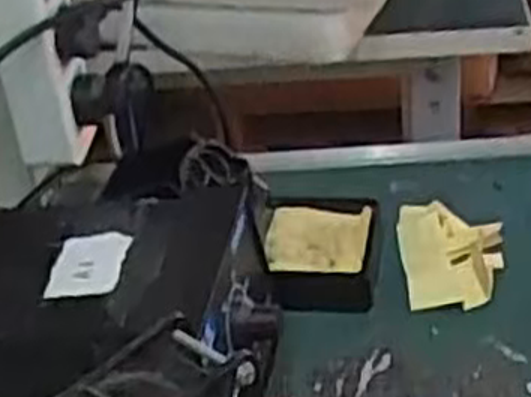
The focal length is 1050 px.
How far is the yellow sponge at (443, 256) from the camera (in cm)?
57.4
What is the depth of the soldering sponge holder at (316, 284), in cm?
58.0
